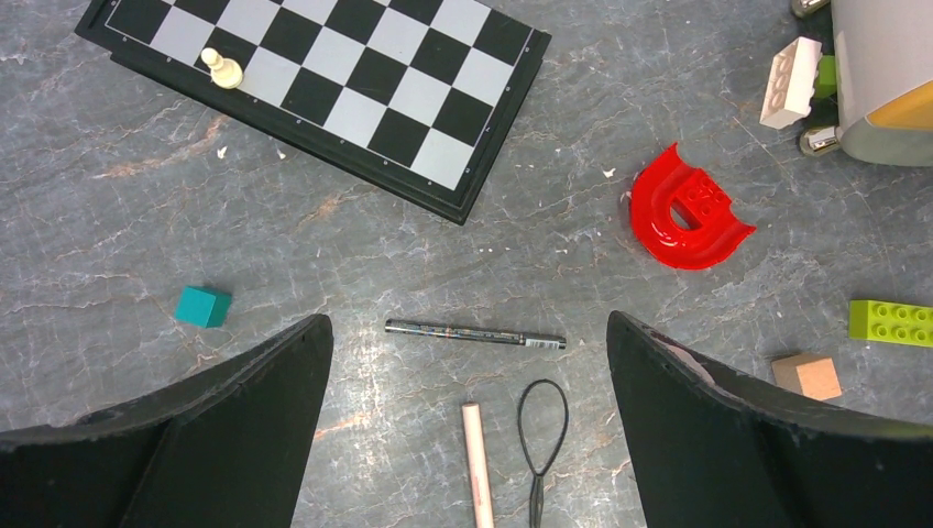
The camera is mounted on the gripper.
(1) how far left or right do the fingers have to go to be in line with the green brick at pixel (882, 321)
[a] left: 33 centimetres [b] right: 33 centimetres
Solution: [b] right: 33 centimetres
(2) Need depth of the green brick at pixel (882, 321) from the camera.
[a] 37 centimetres [b] 19 centimetres [c] 10 centimetres [d] 5 centimetres
Solution: [a] 37 centimetres
